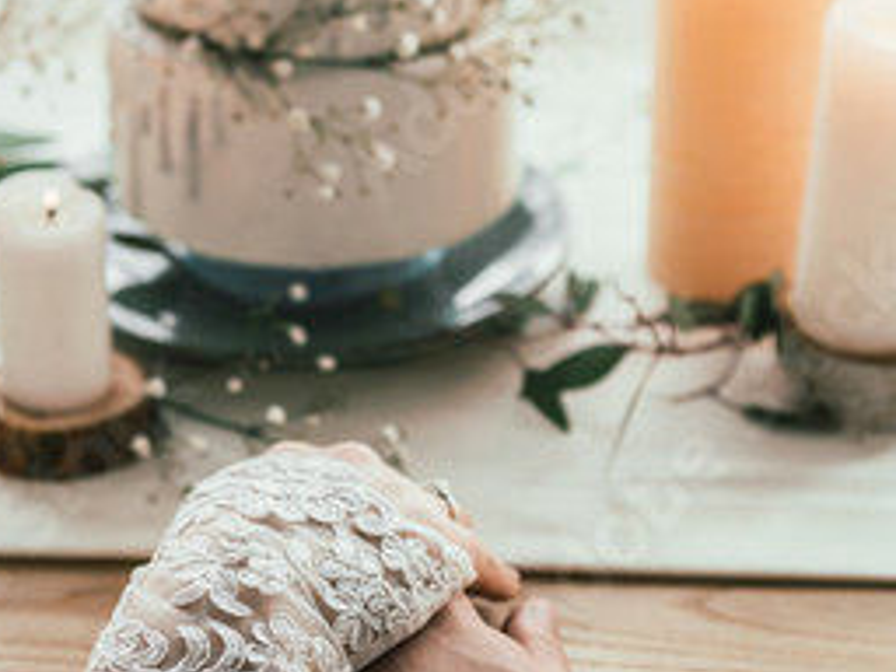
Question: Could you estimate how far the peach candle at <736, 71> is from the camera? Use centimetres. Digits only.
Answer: 130.3

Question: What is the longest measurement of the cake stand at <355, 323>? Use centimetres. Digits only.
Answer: 19.3

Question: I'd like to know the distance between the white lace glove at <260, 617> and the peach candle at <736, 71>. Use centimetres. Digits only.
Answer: 37.6

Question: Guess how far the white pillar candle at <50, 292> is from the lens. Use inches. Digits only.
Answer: 48.0

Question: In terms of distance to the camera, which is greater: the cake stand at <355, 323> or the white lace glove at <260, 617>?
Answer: cake stand

